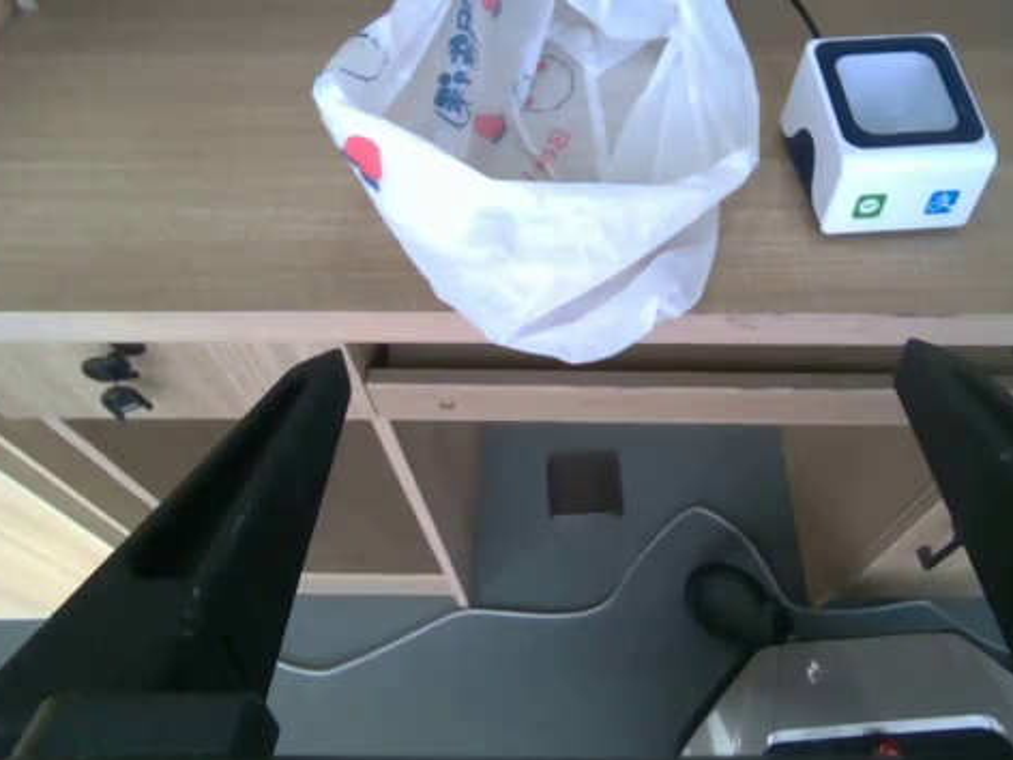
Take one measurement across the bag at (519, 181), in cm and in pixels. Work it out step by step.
Physical span ≈ 22.1 cm
Opposite edges: (363, 181), (743, 181)
Span in the image = 743 - 363 = 380 px
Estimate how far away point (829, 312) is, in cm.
41.4
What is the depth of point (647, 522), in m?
1.086
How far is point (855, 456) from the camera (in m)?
0.858
